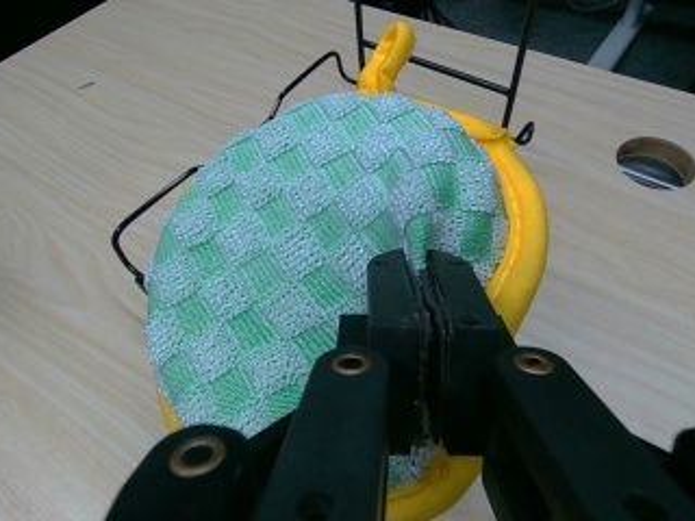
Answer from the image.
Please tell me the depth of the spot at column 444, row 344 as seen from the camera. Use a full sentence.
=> From the lens, the spot at column 444, row 344 is about 0.079 metres away.
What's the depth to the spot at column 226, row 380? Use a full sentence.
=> The camera is separated from the spot at column 226, row 380 by 0.112 metres.
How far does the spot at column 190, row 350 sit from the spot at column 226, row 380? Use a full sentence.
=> As the crow flies, the spot at column 226, row 380 to the spot at column 190, row 350 is 0.016 metres.
